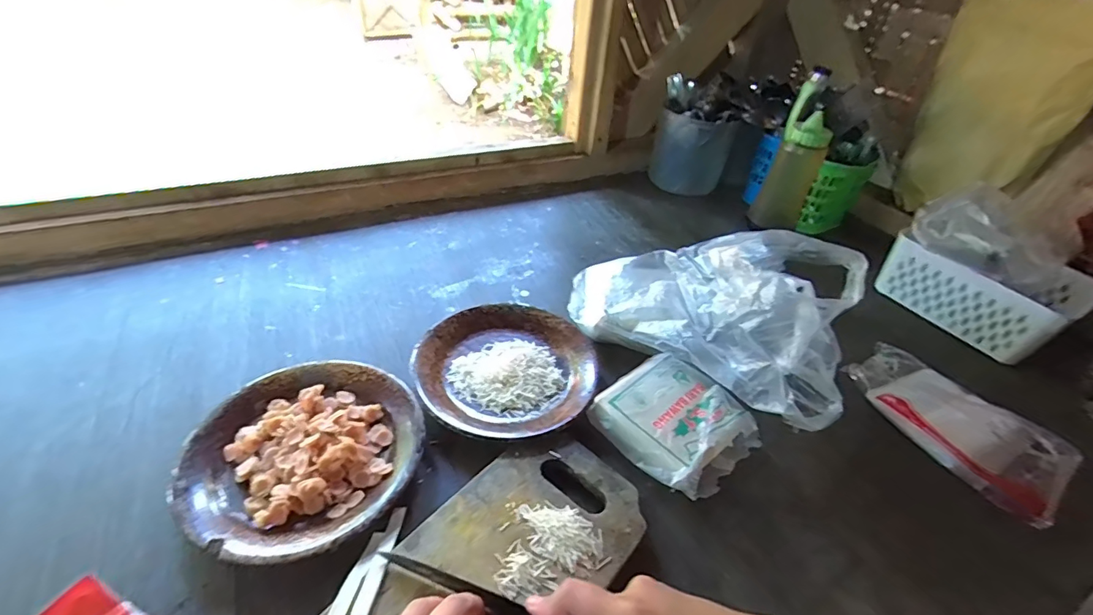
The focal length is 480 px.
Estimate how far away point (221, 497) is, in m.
0.391
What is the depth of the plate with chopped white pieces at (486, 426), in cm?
50.3
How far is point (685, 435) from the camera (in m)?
0.434
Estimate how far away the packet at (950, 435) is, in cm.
50.8
